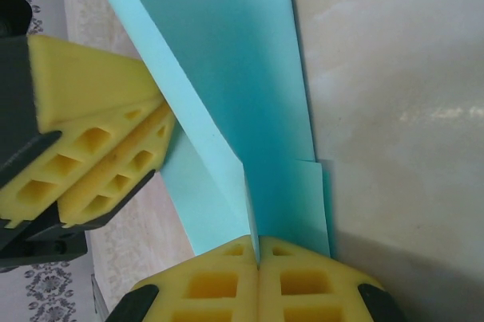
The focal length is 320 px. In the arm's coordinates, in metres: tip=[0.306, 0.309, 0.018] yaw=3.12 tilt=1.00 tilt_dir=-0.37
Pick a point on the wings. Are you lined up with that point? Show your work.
Wings: pixel (232, 59)
Where the gripper would land if lowered straight down: (281, 243)
Offset right in the image: about -0.008 m
Offset up in the image: about 0.056 m
Image right, in the arm's axes = (cos(yaw), sin(yaw)) = (cos(3.12), sin(3.12)) = (-1.000, 0.022)
Image up, in the arm's axes = (-sin(yaw), cos(yaw)) = (-0.022, -1.000)
Move = offset right * image right + offset up * image up = -0.008 * (-1.000, 0.022) + 0.056 * (-0.022, -1.000) = (0.007, -0.056) m
Target = tip + move = (0.306, 0.309) + (0.007, -0.056) = (0.313, 0.253) m
Length of the move = sqrt(0.007^2 + (-0.056)^2) = 0.056 m
Lined up (within 0.02 m)? 0.056 >= 0.02, so no
